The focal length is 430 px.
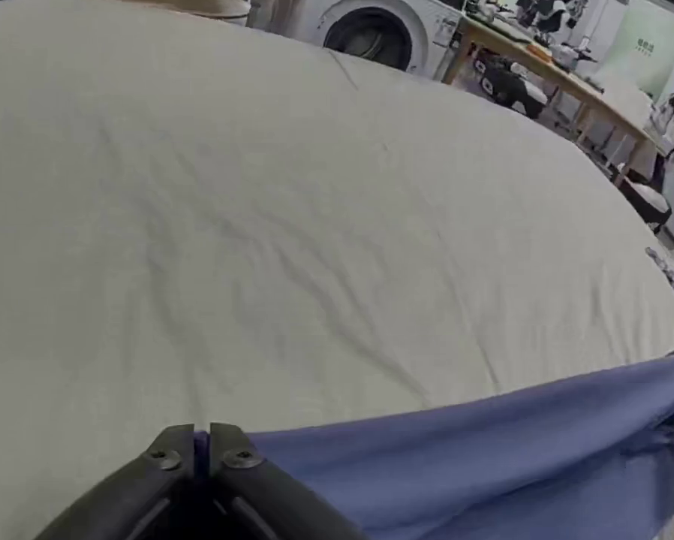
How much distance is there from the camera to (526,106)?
415.5 cm

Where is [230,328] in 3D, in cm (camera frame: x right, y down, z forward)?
(-7.1, 4.0, 28.1)

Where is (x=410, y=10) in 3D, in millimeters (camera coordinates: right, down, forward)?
(324, -898, 1359)

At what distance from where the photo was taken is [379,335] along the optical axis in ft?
1.129

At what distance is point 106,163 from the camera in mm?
331

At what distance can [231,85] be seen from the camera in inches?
21.81

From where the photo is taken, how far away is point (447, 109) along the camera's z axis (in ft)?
2.998

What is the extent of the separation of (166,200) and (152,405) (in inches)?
7.23

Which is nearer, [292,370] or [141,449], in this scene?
[141,449]

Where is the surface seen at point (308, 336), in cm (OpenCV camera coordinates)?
(-2.0, 4.8, 30.9)

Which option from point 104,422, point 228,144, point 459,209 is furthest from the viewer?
point 459,209

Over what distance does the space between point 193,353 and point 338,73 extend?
699 mm

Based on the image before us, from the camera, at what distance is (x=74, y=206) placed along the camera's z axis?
0.282 metres

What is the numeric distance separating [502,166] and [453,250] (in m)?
0.396

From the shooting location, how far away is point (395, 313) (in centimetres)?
37.1

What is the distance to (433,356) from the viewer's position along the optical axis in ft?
1.175

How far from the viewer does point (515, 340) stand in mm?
427

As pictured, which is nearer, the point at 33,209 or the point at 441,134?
the point at 33,209

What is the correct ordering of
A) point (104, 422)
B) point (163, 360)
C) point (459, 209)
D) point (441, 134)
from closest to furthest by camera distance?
1. point (104, 422)
2. point (163, 360)
3. point (459, 209)
4. point (441, 134)

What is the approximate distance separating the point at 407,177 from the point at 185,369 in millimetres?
412

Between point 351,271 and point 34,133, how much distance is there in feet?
1.064

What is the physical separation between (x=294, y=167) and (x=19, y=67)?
1.195ft
